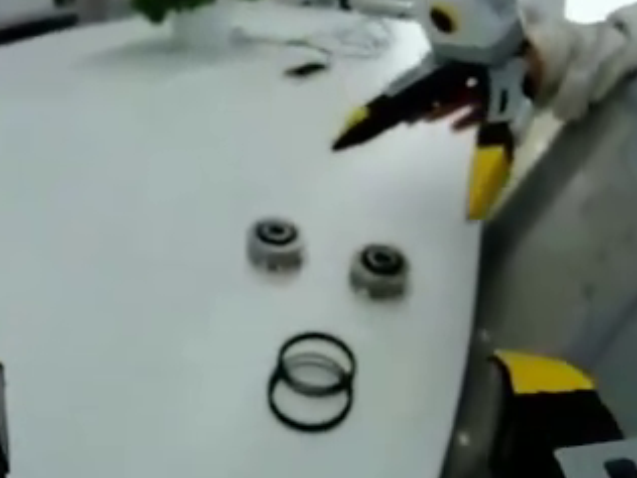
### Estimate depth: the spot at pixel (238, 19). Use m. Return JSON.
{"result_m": 1.288}

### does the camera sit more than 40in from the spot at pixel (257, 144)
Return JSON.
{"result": false}

